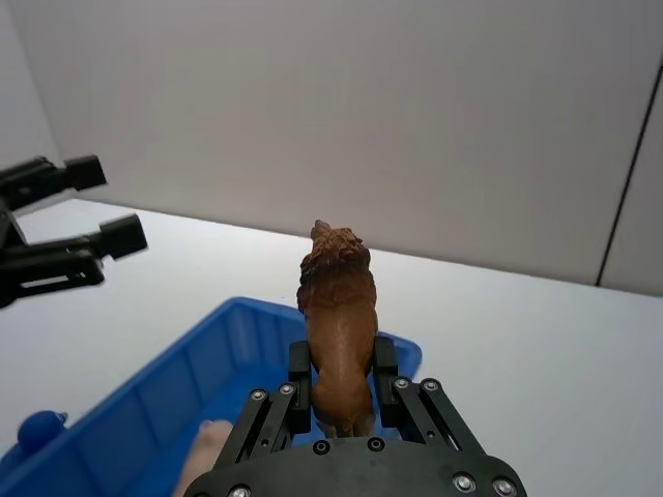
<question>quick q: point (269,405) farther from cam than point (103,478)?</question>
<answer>nope</answer>
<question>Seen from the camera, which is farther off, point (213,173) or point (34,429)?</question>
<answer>point (213,173)</answer>
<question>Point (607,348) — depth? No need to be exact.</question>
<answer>approx. 39 cm</answer>
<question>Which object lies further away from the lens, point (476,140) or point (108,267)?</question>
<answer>point (108,267)</answer>
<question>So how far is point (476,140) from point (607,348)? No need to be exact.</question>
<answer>approx. 26 cm</answer>
